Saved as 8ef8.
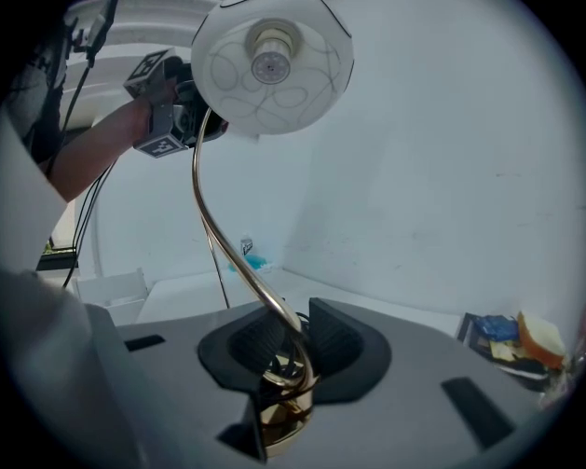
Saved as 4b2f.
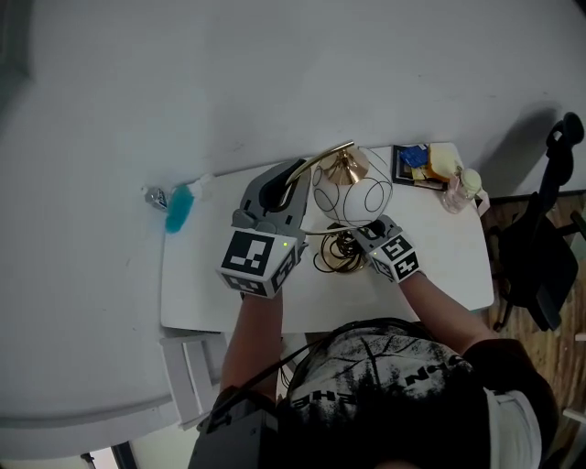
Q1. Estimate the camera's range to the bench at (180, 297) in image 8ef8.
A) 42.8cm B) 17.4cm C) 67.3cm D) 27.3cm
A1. A) 42.8cm

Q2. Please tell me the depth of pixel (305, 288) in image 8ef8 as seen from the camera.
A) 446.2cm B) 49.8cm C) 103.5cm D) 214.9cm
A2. B) 49.8cm

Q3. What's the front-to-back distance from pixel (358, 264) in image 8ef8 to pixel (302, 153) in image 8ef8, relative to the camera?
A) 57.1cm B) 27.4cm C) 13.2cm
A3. C) 13.2cm

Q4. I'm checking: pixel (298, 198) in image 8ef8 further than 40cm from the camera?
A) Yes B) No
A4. A) Yes

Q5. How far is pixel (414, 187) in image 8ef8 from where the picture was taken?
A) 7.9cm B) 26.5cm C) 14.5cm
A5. B) 26.5cm

